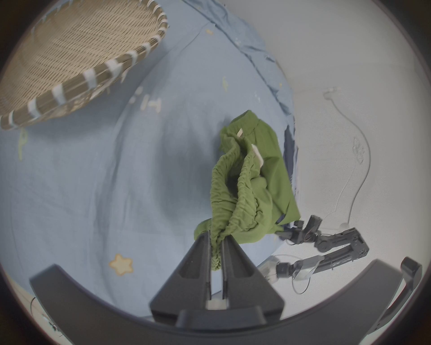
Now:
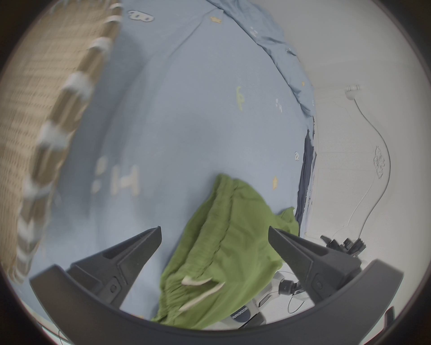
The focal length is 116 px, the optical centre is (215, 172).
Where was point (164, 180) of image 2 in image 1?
[175, 112]
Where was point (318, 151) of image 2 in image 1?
[299, 145]
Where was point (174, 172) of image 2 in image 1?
[182, 110]
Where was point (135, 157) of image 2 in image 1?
[160, 94]
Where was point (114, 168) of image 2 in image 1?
[147, 95]
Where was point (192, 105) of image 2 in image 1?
[195, 79]
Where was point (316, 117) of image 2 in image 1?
[296, 117]
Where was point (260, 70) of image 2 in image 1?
[241, 69]
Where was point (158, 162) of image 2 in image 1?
[173, 101]
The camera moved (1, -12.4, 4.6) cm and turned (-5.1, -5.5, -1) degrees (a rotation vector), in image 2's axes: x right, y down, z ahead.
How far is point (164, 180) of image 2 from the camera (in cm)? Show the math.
Same point in image 1: (175, 112)
Lens distortion: too large to triangulate
Estimated depth ≈ 12.3 cm
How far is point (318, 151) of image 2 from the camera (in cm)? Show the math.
Same point in image 1: (299, 145)
Lens distortion: too large to triangulate
Estimated depth ≈ 75.3 cm
